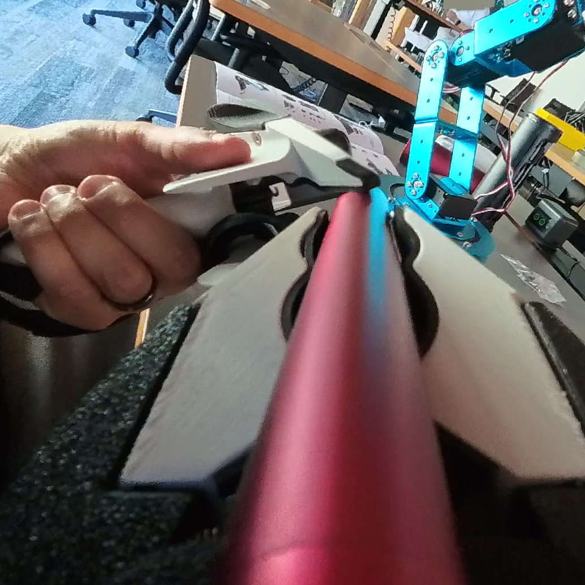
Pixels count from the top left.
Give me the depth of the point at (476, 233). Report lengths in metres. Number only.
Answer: 0.382
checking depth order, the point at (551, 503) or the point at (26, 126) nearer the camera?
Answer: point at (551, 503)
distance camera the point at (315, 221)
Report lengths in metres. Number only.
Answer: 0.122
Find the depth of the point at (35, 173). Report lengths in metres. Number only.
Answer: 0.213
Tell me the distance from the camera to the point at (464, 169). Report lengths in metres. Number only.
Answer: 0.378
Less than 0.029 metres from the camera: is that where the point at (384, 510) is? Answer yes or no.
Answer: no
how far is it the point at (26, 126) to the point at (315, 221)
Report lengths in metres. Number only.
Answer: 1.984
